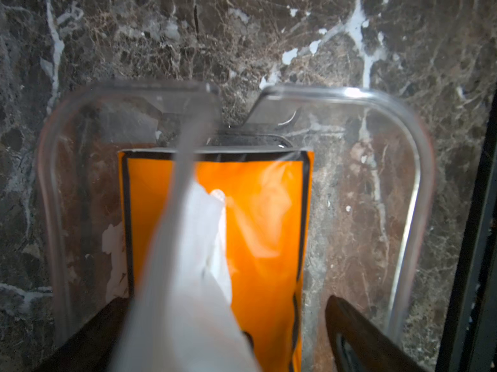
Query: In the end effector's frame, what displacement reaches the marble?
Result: Left: 15.9 cm, up: 9.8 cm, forward: 12.0 cm
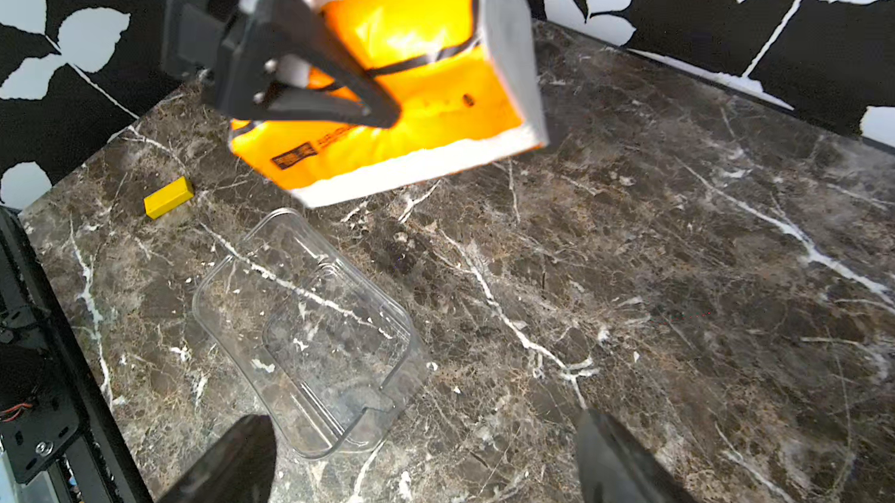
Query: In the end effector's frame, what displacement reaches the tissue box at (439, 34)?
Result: Right: 0.6 cm, up: 7.1 cm, forward: 11.2 cm
